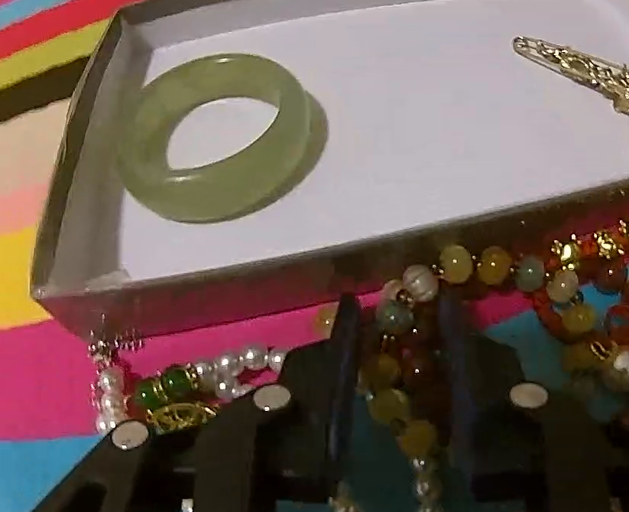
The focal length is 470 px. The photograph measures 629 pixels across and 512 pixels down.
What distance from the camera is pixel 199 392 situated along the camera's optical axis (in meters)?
0.13

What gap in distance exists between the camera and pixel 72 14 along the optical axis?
292 millimetres

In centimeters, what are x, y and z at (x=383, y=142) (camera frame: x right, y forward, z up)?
(2.6, 17.6, 4.3)

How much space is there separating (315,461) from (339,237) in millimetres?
90

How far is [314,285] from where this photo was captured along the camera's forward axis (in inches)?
5.28

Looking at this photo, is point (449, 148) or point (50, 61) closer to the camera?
point (449, 148)

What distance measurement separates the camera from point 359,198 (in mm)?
163

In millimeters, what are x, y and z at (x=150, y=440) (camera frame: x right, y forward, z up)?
(-30, 77, -33)

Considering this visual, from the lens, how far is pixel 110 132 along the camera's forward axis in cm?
18.8

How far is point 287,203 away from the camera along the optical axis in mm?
165

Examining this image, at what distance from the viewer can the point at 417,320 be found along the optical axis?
124mm

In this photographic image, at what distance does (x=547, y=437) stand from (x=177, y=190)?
0.13 meters

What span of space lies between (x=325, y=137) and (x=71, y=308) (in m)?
0.11

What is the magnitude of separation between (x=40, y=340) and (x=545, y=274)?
0.17 m

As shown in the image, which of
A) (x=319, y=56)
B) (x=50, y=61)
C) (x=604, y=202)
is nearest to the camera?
(x=604, y=202)

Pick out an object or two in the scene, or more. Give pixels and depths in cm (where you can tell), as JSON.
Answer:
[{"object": "green jade bangle", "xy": [220, 141]}, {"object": "yellow-and-red bead bracelet", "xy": [396, 371]}, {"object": "gold hair clip", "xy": [594, 76], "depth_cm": 17.4}]

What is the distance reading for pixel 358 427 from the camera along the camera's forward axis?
0.405ft

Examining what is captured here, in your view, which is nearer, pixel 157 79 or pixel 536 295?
pixel 536 295
